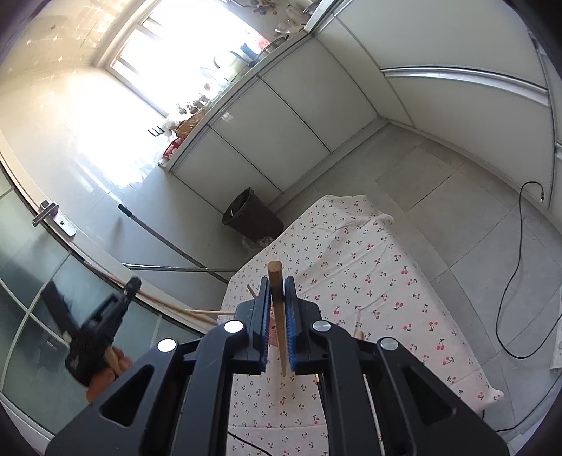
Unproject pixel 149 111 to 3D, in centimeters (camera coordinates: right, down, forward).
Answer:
(-114.3, -107.3, 146.0)

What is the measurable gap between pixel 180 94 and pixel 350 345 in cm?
208.9

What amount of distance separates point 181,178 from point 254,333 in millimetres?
1421

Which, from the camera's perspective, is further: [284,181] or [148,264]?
[284,181]

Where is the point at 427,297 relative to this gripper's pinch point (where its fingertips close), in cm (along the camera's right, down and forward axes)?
(24.0, 6.8, 14.5)

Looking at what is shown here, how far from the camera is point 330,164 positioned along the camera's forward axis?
1.30 metres

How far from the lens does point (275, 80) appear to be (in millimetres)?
975

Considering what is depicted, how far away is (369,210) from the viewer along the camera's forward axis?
568 mm

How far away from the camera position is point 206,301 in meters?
0.90

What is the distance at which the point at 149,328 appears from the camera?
0.54 metres

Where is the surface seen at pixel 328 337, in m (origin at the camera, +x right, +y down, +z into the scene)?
(0.017, 0.036, 0.066)

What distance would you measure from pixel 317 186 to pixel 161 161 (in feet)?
3.38

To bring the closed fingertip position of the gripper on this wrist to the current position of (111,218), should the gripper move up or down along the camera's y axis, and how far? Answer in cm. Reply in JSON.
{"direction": "up", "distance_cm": 9.3}

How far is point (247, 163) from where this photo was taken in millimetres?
1266

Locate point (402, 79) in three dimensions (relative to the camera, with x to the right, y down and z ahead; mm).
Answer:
(468, -574, 558)

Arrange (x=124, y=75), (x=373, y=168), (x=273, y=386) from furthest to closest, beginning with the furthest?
(x=124, y=75), (x=373, y=168), (x=273, y=386)

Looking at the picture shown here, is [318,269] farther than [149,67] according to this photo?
No

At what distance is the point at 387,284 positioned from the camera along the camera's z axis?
348 millimetres

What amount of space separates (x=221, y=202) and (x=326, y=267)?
108.5 cm

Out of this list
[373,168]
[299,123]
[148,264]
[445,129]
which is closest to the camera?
[445,129]

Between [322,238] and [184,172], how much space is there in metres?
1.09

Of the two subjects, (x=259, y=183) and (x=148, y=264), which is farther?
(x=259, y=183)

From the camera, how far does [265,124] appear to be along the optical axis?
3.700 feet

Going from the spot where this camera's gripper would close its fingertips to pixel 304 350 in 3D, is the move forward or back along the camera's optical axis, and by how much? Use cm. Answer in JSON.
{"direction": "back", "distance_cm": 6.4}

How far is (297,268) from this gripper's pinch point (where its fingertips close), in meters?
0.43

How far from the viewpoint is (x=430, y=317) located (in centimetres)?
25.0

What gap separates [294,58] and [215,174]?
0.85 meters
